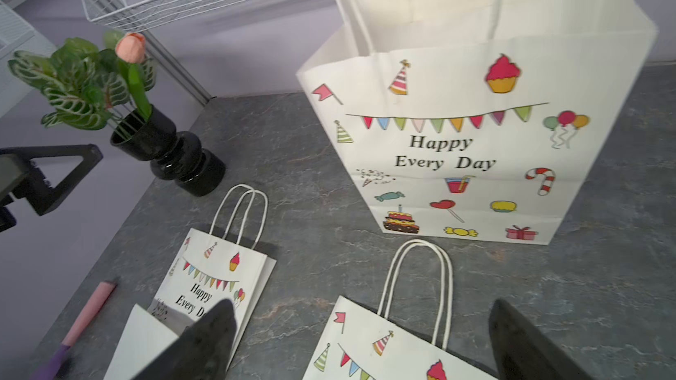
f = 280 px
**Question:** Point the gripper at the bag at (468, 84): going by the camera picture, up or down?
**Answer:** Up.

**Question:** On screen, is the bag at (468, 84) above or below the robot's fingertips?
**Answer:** Above.

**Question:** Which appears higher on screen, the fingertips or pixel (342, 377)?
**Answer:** The fingertips.

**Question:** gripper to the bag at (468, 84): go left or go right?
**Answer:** Right.

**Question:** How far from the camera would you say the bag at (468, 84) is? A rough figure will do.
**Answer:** Around 0.18 meters.

